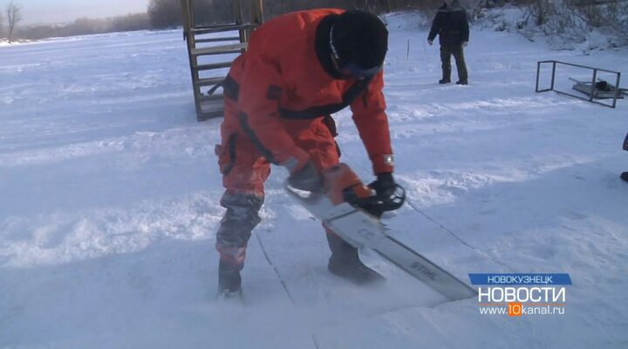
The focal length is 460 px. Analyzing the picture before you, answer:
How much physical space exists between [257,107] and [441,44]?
25.5 feet

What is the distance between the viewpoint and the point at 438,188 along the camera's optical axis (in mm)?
4223

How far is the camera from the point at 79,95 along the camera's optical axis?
1003 centimetres

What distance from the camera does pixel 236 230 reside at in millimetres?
2666

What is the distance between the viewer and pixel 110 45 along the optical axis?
26594mm

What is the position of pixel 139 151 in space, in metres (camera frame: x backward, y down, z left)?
(-5.71, -0.29, 2.18)

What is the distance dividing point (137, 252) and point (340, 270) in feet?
5.02

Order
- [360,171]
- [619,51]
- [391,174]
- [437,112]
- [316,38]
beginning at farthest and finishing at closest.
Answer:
[619,51], [437,112], [360,171], [391,174], [316,38]

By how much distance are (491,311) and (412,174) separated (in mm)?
2194

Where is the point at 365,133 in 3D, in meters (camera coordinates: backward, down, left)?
(-2.62, -0.24, -0.29)

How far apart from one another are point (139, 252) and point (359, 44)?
7.58 ft

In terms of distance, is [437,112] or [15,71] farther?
[15,71]

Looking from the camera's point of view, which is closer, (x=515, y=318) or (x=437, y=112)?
(x=515, y=318)

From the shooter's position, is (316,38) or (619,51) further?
(619,51)

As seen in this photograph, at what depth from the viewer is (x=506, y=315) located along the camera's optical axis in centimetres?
249

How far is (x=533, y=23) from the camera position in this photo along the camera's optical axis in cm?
1616

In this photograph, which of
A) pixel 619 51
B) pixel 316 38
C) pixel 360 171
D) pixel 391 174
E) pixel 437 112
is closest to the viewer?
pixel 316 38

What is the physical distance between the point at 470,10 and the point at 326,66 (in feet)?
64.2

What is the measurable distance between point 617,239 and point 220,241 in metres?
2.67

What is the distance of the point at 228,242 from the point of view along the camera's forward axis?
269 cm

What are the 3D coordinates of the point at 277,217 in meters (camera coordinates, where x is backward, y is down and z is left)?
(-3.85, 0.36, 0.31)

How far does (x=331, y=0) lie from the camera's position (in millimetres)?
24125

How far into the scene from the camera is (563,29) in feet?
48.9
